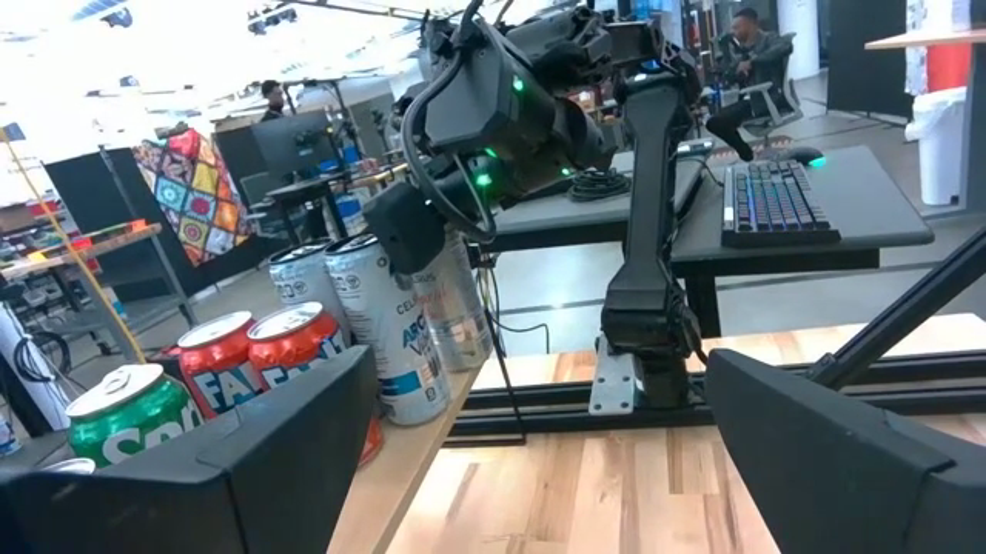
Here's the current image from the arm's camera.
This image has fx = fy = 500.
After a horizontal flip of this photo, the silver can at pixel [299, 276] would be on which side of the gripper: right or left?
Right
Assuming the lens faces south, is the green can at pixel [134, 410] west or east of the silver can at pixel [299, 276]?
East
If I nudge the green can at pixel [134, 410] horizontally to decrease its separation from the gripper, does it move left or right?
Right
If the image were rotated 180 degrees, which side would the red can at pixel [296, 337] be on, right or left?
Right
